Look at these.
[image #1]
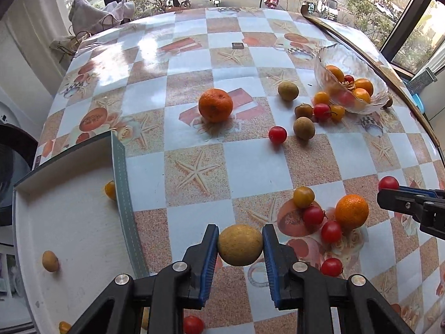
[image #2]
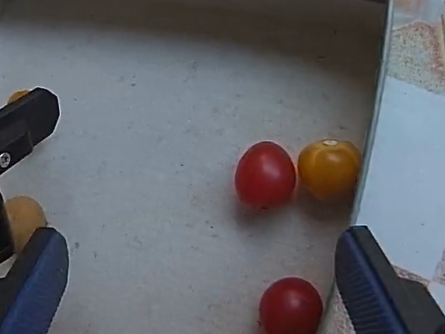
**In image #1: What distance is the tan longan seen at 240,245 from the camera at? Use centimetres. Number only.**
10.2

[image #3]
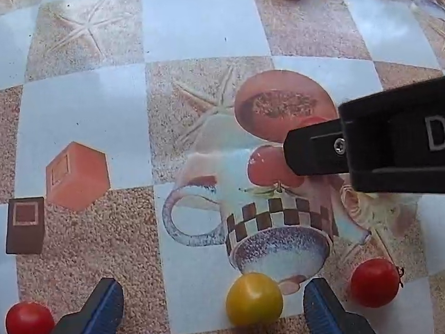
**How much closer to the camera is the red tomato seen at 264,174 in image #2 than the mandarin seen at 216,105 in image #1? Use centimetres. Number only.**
3.1

